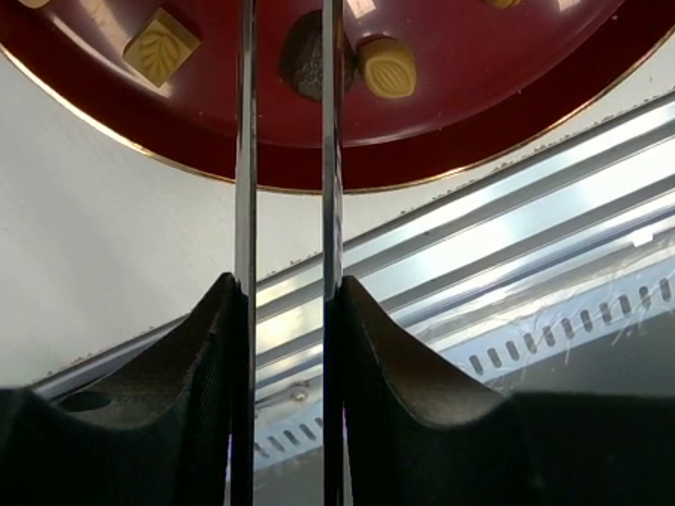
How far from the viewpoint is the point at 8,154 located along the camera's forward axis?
0.25 meters

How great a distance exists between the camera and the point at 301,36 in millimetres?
222

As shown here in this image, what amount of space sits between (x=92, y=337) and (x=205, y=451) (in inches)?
10.12

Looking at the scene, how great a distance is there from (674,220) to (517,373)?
12.0 cm

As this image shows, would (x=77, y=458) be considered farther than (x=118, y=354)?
No

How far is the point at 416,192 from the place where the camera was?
0.28m

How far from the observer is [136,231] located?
277mm

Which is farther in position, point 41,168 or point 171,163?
point 41,168

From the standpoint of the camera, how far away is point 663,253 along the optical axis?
12.43 inches

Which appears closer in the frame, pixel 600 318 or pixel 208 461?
pixel 208 461

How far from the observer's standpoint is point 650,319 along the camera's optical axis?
1.121ft

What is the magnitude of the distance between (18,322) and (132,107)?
148 mm

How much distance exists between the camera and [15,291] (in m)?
0.29

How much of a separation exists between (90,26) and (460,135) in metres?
0.16

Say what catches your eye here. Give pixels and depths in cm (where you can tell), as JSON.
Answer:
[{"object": "dark candy", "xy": [304, 60], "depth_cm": 22.1}, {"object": "tweezers", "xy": [244, 83]}]

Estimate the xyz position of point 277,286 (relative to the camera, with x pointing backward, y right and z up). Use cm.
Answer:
(-30.4, -3.1, -1.7)

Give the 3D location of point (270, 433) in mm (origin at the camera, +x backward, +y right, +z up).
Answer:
(-365, -42, -110)

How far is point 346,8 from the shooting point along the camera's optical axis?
8.87 inches
